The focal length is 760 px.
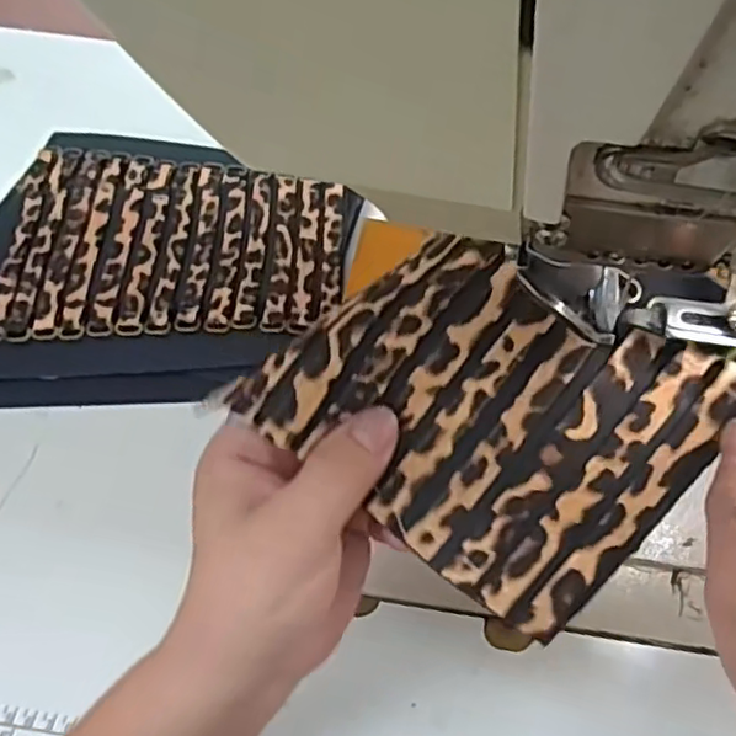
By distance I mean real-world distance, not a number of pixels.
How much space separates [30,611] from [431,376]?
294 mm

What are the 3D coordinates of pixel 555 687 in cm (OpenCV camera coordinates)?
(9.6, 16.2, 36.4)

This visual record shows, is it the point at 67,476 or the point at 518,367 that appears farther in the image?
the point at 67,476

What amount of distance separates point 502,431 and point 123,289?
318 millimetres

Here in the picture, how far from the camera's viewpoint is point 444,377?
0.837 ft

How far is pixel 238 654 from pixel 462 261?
149mm

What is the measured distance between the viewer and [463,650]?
1.246 ft

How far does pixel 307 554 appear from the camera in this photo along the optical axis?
240 mm

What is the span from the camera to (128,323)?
0.484 metres

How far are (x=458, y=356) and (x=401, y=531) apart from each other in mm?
61

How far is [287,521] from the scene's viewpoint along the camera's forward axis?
24.0cm

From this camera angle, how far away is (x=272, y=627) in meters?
0.244

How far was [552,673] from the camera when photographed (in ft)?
1.209

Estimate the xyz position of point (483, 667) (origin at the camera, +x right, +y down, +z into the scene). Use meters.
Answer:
(0.060, 0.153, 0.374)

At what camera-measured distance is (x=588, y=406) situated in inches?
9.46

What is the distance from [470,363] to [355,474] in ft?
0.173

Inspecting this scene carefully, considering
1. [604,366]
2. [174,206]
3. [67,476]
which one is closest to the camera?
[604,366]

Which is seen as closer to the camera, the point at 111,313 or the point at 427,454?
the point at 427,454

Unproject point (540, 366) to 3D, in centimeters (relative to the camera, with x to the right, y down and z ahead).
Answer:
(5.9, 0.0, 24.9)

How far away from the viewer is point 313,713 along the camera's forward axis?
372 mm

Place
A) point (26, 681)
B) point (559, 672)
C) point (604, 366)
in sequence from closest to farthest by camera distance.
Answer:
point (604, 366) < point (559, 672) < point (26, 681)

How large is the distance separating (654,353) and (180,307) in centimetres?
32.0

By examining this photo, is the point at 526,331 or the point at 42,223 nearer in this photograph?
the point at 526,331
